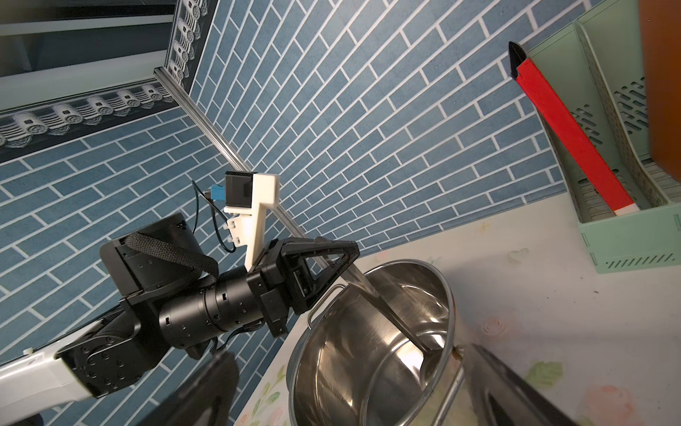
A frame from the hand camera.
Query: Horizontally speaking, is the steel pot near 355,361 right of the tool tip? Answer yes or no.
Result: Yes.
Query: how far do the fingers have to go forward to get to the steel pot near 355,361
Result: 0.231 meters ahead.
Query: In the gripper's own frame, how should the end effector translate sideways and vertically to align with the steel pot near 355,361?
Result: Go 0.020 meters to the right and 0.334 meters down.
